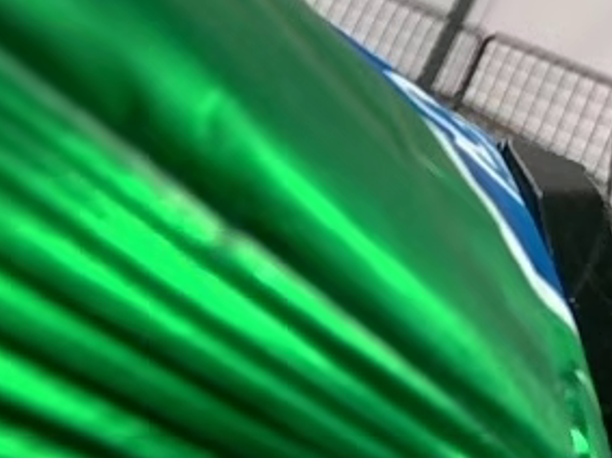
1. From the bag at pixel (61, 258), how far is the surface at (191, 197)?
0.013 m
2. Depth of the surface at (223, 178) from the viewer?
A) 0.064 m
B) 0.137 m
A
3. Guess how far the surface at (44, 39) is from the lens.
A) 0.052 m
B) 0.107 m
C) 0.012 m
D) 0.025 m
A
